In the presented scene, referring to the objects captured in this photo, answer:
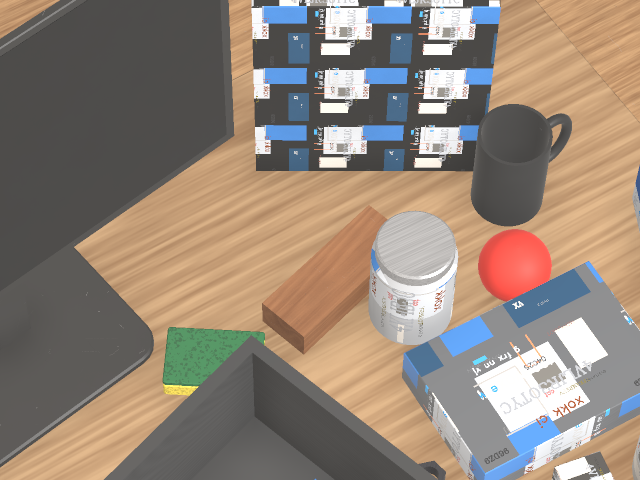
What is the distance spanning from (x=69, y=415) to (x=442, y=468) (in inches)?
13.09

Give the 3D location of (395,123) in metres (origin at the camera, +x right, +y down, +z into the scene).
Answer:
(0.069, -0.107, 2.119)

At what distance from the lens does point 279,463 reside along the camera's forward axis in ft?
6.633

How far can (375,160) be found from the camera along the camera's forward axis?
217.1cm

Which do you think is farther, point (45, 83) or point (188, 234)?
point (188, 234)

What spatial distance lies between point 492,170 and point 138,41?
1.290 feet

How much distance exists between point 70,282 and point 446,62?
0.398 meters

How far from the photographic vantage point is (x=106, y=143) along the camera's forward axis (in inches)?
76.00

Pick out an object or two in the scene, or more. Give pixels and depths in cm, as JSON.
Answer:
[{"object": "ball", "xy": [513, 263], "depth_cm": 206.1}, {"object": "block", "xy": [325, 284], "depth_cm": 208.3}]

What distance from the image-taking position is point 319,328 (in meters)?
2.072

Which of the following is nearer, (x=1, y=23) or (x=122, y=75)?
(x=122, y=75)

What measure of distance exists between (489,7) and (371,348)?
1.091 ft

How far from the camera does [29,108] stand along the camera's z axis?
71.33 inches

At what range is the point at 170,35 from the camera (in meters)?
1.882

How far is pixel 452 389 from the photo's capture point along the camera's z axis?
2012mm

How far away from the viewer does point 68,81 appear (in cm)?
182.4

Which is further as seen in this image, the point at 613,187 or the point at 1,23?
the point at 1,23

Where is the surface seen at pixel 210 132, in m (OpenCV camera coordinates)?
(-0.097, -0.095, 2.041)
